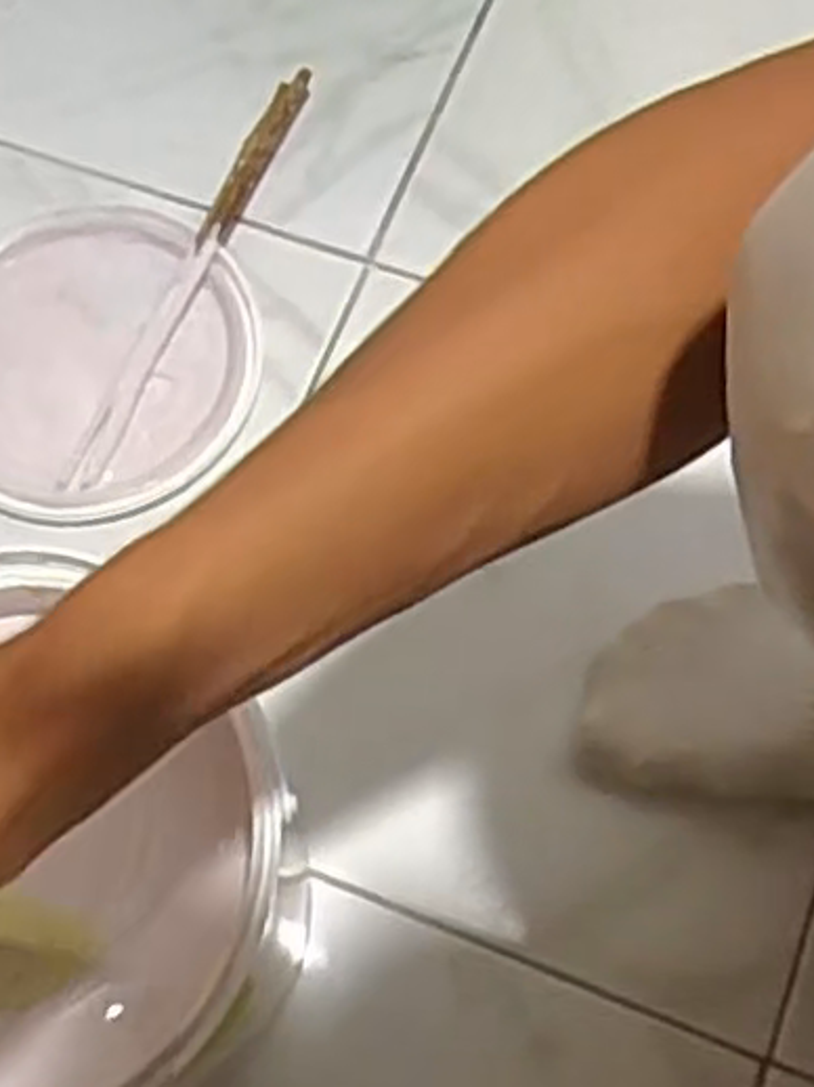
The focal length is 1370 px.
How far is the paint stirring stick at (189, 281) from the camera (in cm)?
70.3
